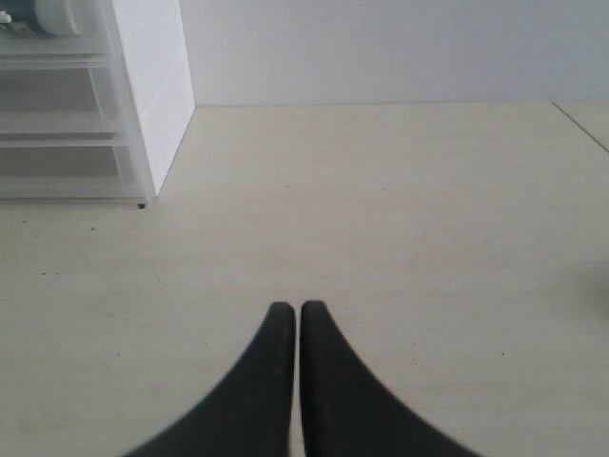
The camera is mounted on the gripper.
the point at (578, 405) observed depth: 292 mm
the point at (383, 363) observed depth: 318 mm
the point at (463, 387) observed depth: 303 mm
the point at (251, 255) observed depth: 410 mm
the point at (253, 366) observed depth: 84 mm
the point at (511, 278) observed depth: 384 mm
